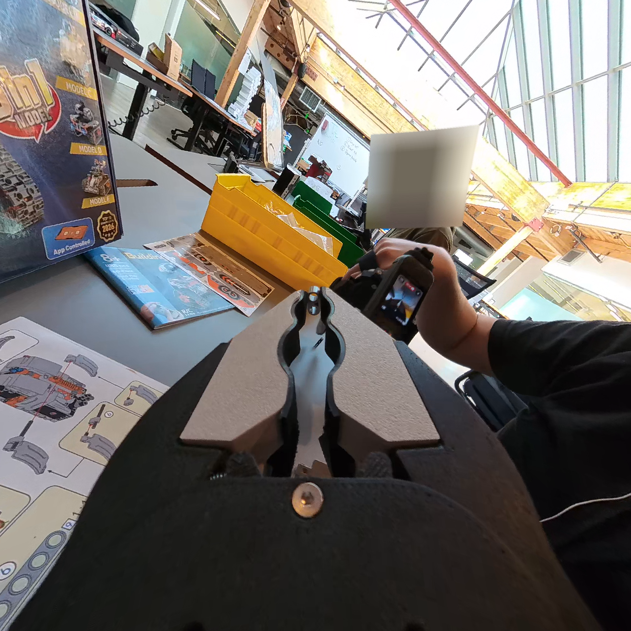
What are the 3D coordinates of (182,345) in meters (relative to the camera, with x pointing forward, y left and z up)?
(0.266, 0.133, -0.030)

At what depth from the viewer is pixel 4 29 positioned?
15.8 cm

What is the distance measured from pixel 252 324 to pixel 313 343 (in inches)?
12.79

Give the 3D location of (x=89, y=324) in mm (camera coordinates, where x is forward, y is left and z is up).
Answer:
(223, 190, -7)

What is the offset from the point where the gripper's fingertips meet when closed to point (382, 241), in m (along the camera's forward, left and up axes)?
(0.183, -0.086, 0.079)

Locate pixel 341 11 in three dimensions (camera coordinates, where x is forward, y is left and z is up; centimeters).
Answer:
(470.2, -47.0, 539.6)

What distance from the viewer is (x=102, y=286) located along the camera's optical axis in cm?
26.1

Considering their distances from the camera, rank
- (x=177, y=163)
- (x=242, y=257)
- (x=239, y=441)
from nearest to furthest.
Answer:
(x=239, y=441), (x=242, y=257), (x=177, y=163)

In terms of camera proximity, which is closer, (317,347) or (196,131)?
(317,347)

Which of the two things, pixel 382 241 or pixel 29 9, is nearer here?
pixel 29 9

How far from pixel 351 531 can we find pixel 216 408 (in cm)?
4.4

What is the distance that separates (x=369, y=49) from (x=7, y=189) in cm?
688.7

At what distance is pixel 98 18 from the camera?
1714mm

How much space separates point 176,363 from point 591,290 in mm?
6617

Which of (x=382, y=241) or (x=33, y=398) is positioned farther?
(x=382, y=241)

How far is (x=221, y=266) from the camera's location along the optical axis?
428mm

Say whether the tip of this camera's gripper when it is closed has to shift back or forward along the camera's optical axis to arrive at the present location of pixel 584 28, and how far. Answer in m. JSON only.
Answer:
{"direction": "forward", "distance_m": 3.948}

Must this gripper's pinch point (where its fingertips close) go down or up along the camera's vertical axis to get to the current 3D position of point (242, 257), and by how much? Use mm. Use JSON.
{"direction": "up", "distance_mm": 96}

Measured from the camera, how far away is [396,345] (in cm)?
9.4

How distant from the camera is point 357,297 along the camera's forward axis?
30.8 centimetres

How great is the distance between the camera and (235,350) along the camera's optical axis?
0.302ft

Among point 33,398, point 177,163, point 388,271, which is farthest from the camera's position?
point 177,163

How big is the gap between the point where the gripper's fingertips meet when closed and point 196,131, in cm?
463.7

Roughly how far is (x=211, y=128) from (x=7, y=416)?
500.4cm

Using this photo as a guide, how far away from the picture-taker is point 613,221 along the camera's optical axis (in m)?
4.253

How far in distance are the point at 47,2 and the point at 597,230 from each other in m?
7.283

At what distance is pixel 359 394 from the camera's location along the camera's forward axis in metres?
0.075
